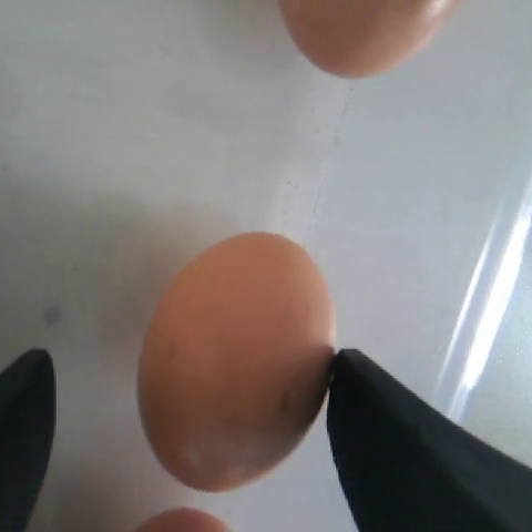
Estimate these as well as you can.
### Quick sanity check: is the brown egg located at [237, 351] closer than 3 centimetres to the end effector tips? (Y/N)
Y

